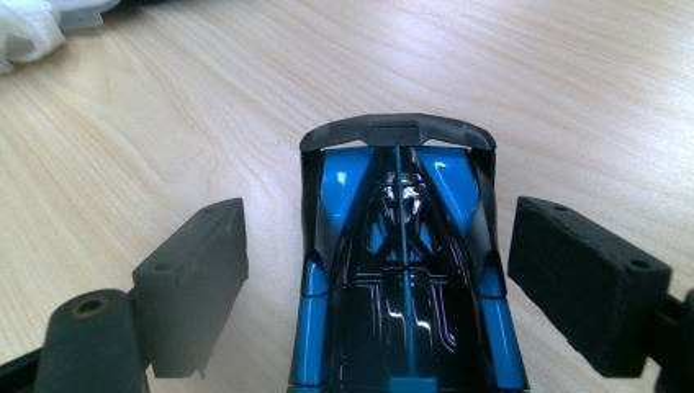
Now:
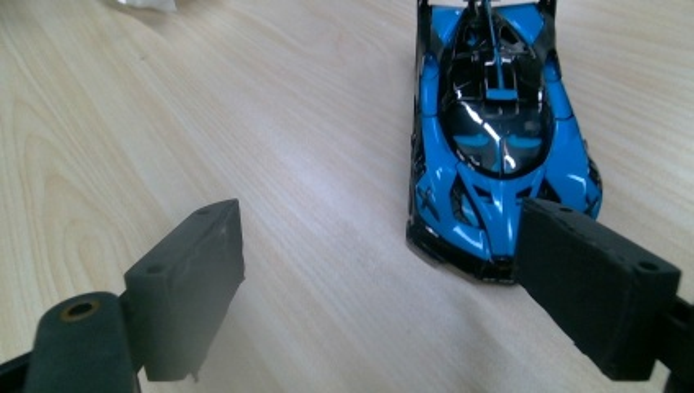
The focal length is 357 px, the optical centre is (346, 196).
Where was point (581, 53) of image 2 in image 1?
[530, 195]
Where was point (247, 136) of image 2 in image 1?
hidden
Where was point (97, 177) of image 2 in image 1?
out of view
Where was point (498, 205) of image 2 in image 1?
out of view
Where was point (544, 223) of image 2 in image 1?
on the gripper
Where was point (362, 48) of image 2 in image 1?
[243, 186]
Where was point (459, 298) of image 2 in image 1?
out of view
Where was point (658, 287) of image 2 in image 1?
on the gripper
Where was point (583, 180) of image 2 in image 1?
out of view
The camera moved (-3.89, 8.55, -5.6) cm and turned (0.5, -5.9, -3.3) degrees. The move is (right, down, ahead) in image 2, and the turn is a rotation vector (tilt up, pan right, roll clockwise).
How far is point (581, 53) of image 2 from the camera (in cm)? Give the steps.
In image 1: (530, 195)
Lens distortion: small
With the camera's turn undone = (530, 195) rotated by (-0.5, 5.9, 3.3) degrees = (579, 211)
Parallax in y = 211 - 53 = 158 px
Pixels from centre = 211 - 196 = 15 px
Depth = (focal length · move down - pixels from centre · move ahead) / parallax = (357 · 8.55 - 15 · (-5.6)) / 158 = (3052.35 - (-84)) / 158 = 3136.35 / 158 = 19.9 cm
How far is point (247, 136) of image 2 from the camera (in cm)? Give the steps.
In image 1: hidden, so can't triangulate
Depth by eye ≈ 18.7 cm
